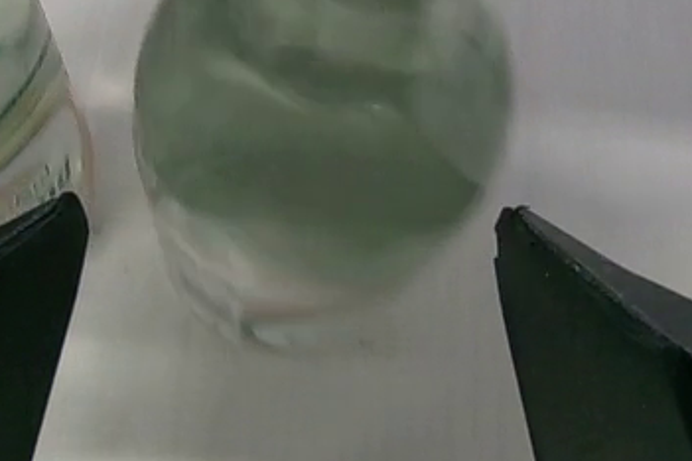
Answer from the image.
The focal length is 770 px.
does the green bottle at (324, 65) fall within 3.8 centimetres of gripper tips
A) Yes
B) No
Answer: B) No
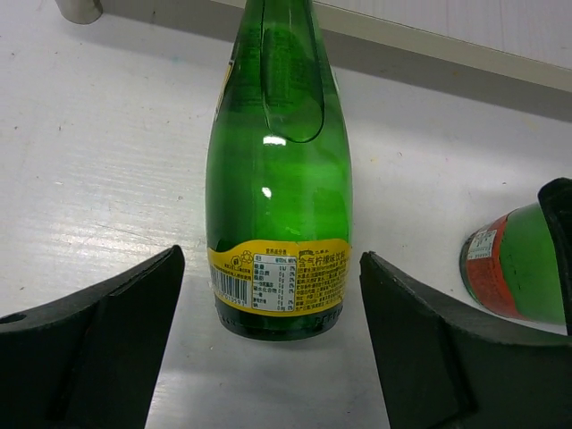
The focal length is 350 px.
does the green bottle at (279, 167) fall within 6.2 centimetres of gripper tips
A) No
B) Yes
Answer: B) Yes
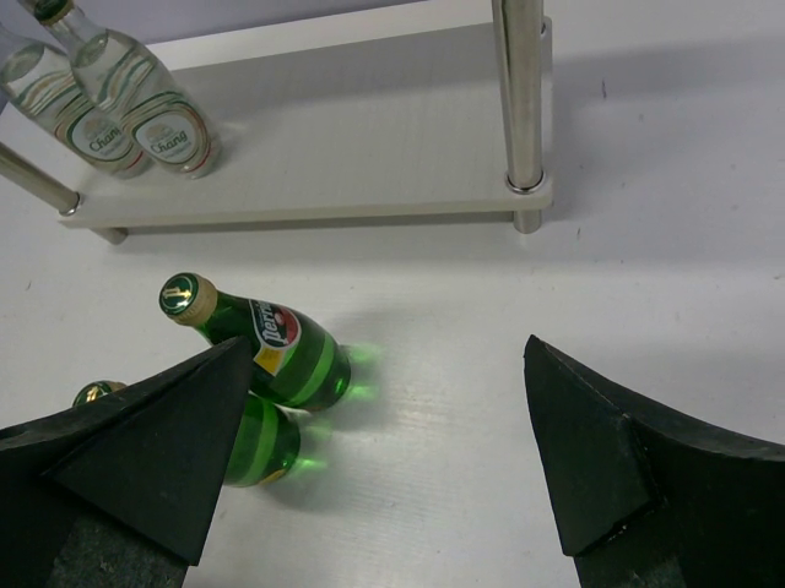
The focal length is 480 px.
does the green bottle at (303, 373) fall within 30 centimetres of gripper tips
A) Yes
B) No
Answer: A) Yes
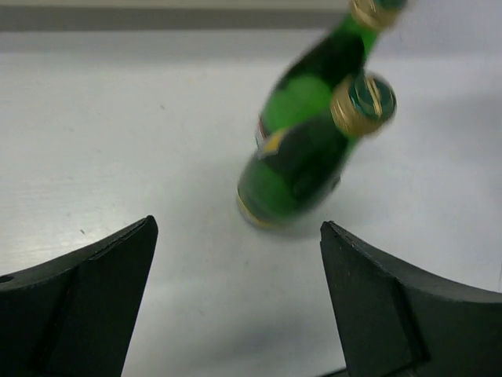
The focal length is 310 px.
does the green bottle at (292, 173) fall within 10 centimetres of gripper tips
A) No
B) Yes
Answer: B) Yes
